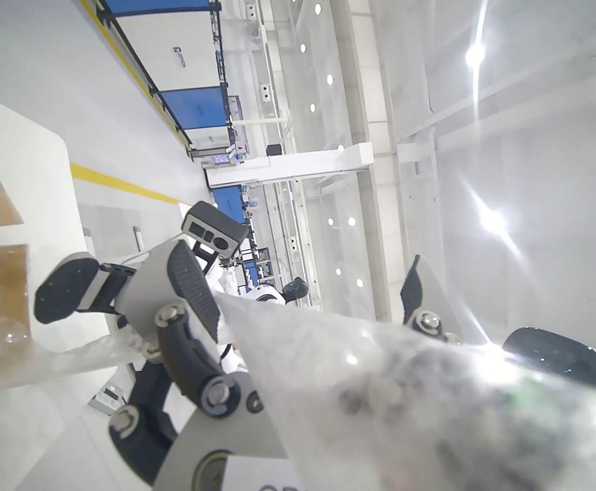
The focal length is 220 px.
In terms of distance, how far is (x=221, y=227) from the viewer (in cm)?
24.6

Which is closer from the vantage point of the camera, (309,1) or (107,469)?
(107,469)

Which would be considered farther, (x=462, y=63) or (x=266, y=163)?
(x=266, y=163)

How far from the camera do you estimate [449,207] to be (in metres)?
5.465

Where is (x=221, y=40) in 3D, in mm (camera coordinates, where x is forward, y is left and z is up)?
(2485, 990, 2422)

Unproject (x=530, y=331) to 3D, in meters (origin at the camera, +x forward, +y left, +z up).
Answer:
(0.366, -0.401, -0.154)

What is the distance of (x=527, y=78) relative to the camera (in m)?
3.409

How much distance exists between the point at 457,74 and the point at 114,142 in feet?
20.136

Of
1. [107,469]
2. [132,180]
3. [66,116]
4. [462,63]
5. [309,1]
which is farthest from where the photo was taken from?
[309,1]

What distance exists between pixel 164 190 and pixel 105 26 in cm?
185.2

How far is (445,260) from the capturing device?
5.899 meters

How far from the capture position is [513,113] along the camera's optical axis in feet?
12.417

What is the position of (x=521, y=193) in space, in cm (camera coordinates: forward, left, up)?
(410.0, -423.5, 102.6)

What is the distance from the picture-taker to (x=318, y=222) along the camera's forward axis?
326.65 inches

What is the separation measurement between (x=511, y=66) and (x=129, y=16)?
5.786m

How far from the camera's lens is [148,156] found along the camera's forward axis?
280.4cm

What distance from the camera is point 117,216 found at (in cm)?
185.2

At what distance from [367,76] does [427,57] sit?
4.811 feet

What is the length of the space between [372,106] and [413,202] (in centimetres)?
281.2

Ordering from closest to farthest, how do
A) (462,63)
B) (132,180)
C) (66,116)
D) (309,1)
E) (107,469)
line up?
(107,469), (66,116), (132,180), (462,63), (309,1)

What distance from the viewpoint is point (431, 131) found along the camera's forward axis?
531.0 cm

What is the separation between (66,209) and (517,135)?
5.981 meters
